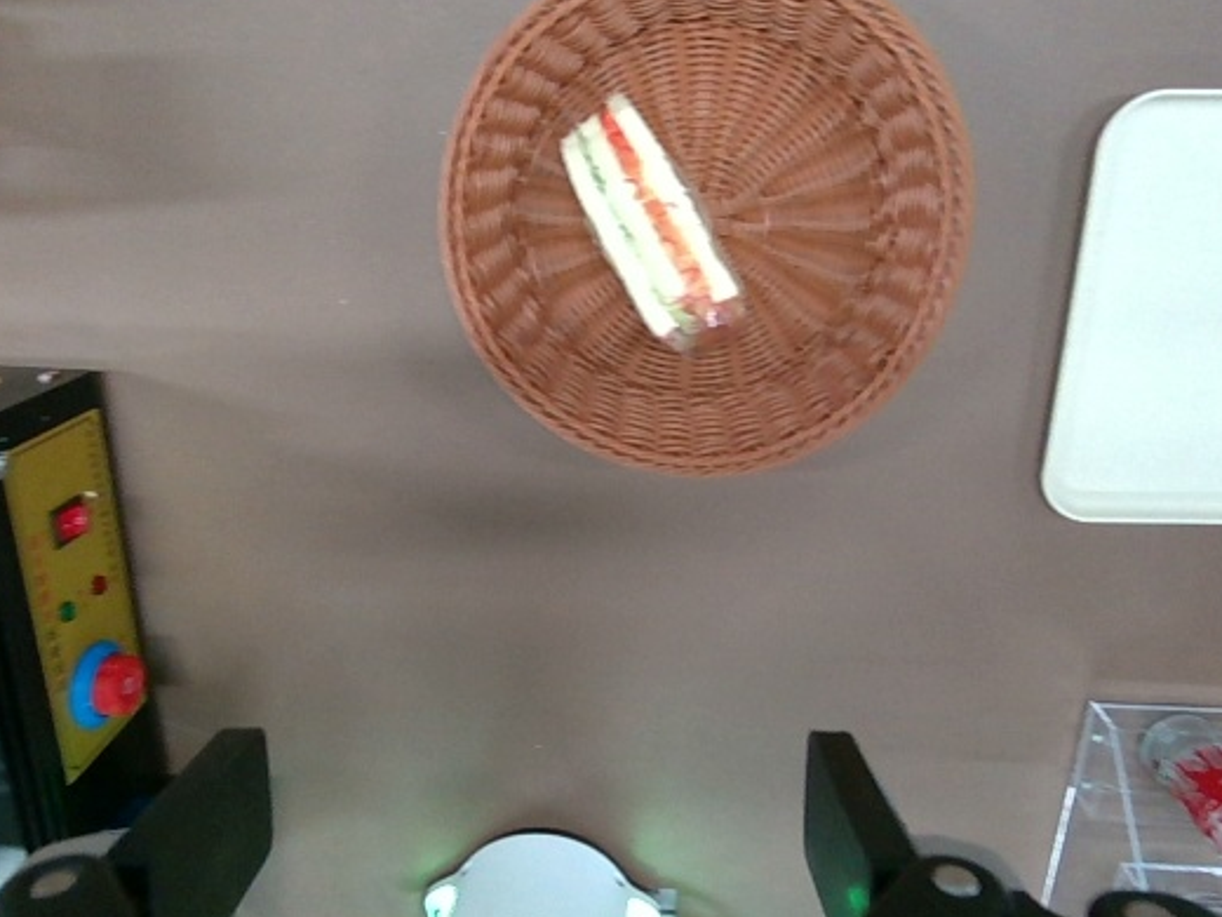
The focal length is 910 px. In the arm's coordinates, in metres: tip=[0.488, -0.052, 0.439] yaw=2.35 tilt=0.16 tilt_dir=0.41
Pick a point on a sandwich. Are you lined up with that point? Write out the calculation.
Sandwich: pixel (649, 217)
Going straight down, the gripper lands at: (627, 326)
Offset right in the image ≈ 0.015 m
Offset up in the image ≈ 0.071 m
Image right, in the arm's axes = (cos(yaw), sin(yaw)) = (cos(2.35), sin(2.35)) = (-0.703, 0.711)
Image up, in the arm's axes = (-sin(yaw), cos(yaw)) = (-0.711, -0.703)
Move = offset right × image right + offset up × image up = 0.015 × (-0.703, 0.711) + 0.071 × (-0.711, -0.703) = (-0.061, -0.039) m
New position = tip + move = (0.488, -0.052) + (-0.061, -0.039) = (0.427, -0.091) m
Length of the move = √((-0.061)² + (-0.039)²) = 0.072 m
Lined up (within 0.02 m)? 0.072 ≥ 0.02, so no
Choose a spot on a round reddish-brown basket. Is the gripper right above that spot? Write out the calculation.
Round reddish-brown basket: pixel (842, 349)
Going straight down, the gripper lands at: (627, 326)
Offset right in the image ≈ 0.132 m
Offset up in the image ≈ -0.012 m
Image right, in the arm's axes = (cos(yaw), sin(yaw)) = (cos(2.35), sin(2.35)) = (-0.703, 0.711)
Image up, in the arm's axes = (-sin(yaw), cos(yaw)) = (-0.711, -0.703)
Move = offset right × image right + offset up × image up = 0.132 × (-0.703, 0.711) + (-0.012) × (-0.711, -0.703) = (-0.084, 0.102) m
New position = tip + move = (0.488, -0.052) + (-0.084, 0.102) = (0.404, 0.050) m
Length of the move = √((-0.084)² + 0.102²) = 0.132 m
Lined up (within 0.02 m)? 0.132 ≥ 0.02, so no
